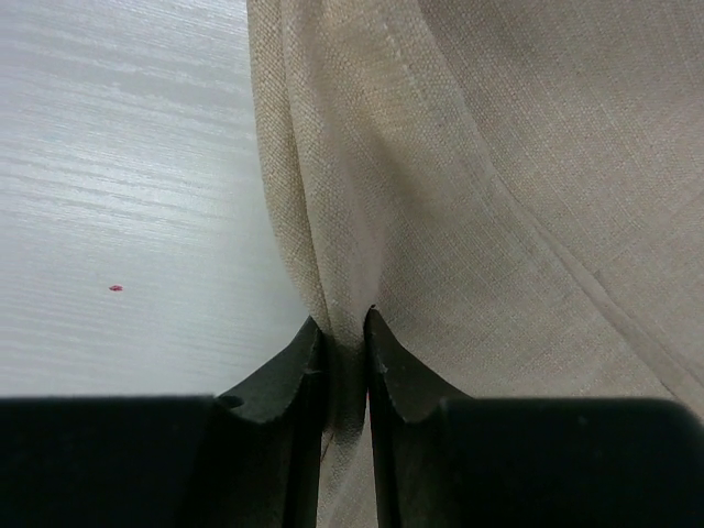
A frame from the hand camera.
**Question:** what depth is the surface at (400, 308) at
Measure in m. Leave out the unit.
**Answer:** 0.147

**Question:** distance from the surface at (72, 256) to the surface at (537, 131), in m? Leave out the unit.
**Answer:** 0.150

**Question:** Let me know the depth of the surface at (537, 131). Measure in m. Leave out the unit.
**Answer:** 0.135

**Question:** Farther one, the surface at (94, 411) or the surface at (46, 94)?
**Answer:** surface at (46, 94)

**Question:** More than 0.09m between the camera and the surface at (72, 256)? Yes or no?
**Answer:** yes

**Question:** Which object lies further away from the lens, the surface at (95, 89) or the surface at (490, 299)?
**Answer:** surface at (490, 299)

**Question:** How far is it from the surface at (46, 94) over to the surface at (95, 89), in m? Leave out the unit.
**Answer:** 0.013

